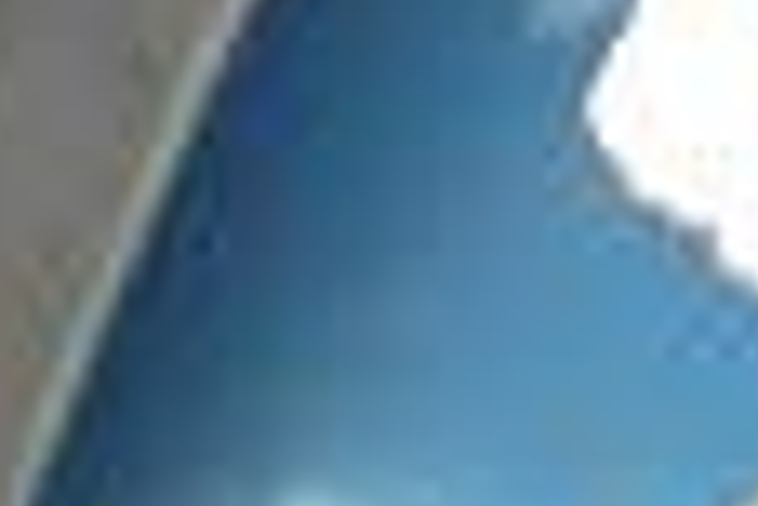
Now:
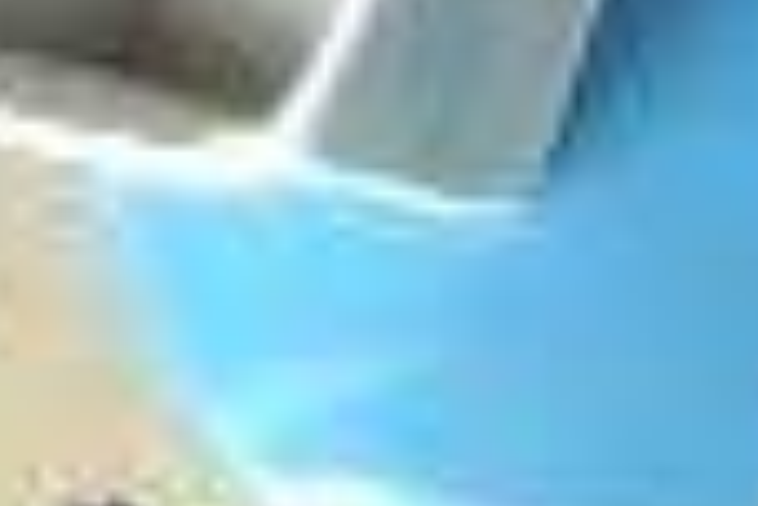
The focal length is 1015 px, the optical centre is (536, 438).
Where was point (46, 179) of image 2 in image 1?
out of view
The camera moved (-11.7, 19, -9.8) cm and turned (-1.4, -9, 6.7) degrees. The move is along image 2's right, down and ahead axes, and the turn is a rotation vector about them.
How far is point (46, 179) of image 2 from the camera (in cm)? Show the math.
In image 1: out of view, so can't triangulate
Depth ~ 151.5 cm
